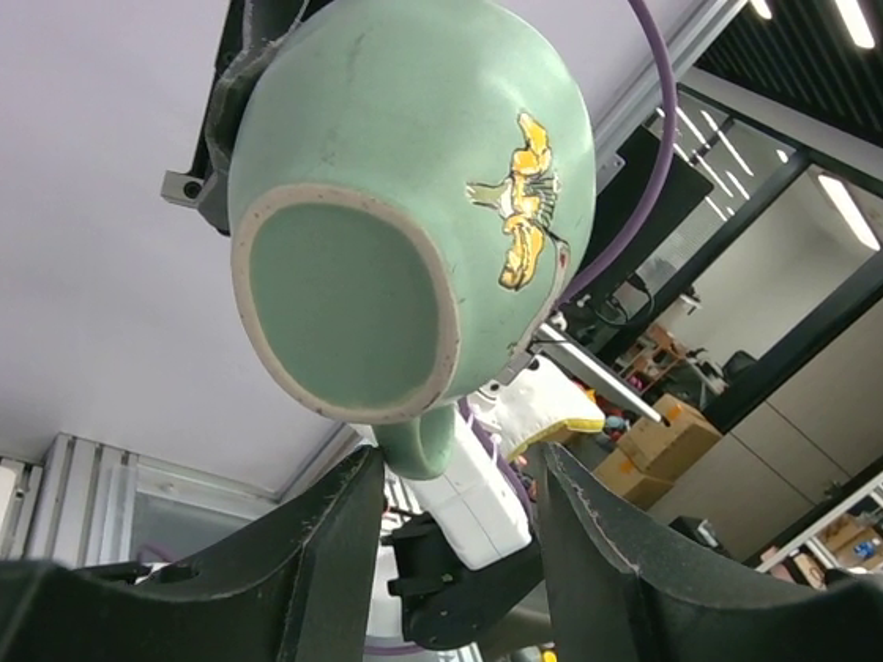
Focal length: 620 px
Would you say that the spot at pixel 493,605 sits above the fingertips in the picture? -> No.
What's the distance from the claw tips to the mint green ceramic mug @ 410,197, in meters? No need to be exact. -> Close to 0.07 m.
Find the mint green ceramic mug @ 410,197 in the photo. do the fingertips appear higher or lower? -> In the photo, the fingertips appear lower than the mint green ceramic mug @ 410,197.
